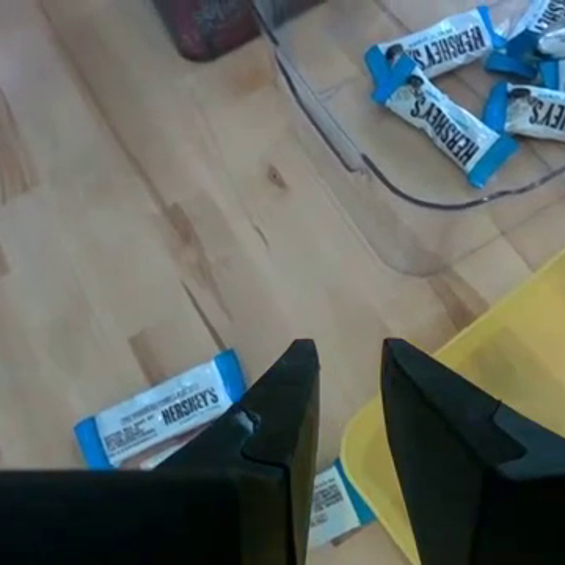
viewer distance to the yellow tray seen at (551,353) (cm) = 28
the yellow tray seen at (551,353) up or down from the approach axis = down
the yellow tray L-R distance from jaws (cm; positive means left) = -12
